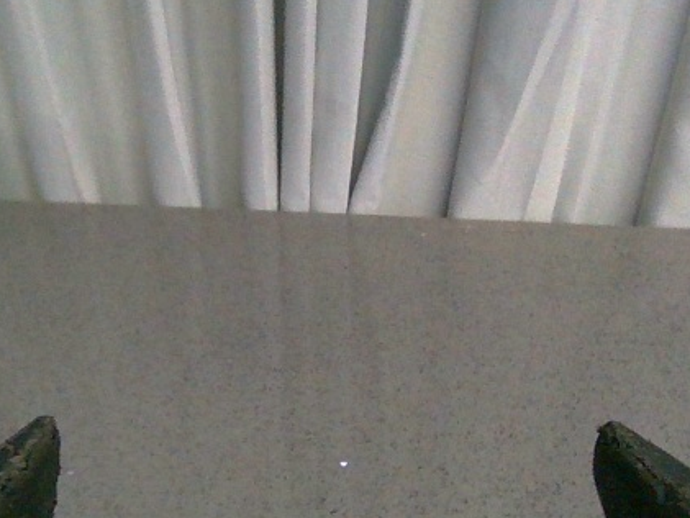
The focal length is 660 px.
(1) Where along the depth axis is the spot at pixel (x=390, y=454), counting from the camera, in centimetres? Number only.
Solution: 39.0
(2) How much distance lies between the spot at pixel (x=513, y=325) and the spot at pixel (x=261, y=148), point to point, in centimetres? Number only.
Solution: 29.8
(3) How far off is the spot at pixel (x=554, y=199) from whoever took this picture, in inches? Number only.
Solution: 25.4
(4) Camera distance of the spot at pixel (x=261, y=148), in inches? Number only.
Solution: 25.5
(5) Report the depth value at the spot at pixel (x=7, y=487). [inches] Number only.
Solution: 3.0
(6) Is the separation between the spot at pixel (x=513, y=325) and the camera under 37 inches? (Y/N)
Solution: Y
